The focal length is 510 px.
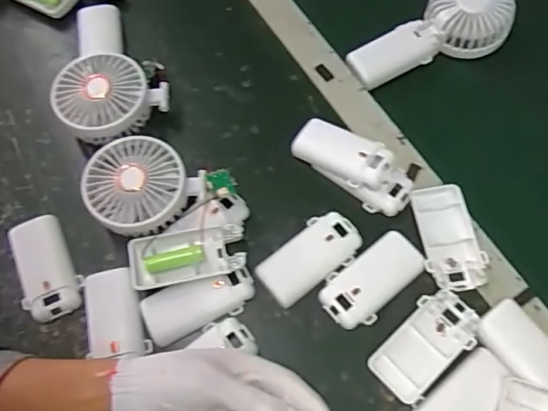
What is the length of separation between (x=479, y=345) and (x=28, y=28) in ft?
1.890

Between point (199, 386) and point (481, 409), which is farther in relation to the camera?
point (481, 409)

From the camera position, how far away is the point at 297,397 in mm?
366

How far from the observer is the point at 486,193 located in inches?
23.22

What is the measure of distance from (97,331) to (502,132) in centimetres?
47.8

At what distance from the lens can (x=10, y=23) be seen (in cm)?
59.1

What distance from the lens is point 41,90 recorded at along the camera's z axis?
0.543 metres

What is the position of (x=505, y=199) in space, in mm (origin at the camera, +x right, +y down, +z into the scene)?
(266, -7, 590)

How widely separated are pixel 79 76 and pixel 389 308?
36.1cm

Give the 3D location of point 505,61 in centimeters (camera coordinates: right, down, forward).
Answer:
(26.2, -16.3, 58.2)

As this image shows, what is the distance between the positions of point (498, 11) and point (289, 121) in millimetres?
251

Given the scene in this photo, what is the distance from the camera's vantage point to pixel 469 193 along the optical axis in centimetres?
59.0

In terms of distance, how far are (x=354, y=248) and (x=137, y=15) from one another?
369mm

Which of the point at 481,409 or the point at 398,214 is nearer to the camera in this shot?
the point at 481,409

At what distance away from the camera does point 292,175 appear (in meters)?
0.492

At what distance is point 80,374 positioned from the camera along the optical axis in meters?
0.367

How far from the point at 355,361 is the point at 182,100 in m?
0.308

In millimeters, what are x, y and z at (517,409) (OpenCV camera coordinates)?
(189, 158, 393)

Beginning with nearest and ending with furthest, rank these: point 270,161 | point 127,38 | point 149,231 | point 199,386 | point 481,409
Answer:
point 199,386 → point 481,409 → point 149,231 → point 270,161 → point 127,38

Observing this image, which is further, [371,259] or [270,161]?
[270,161]

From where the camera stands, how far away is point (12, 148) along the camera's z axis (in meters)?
0.519

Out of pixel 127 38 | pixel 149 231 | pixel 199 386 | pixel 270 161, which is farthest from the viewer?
pixel 127 38

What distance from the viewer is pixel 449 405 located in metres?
0.392
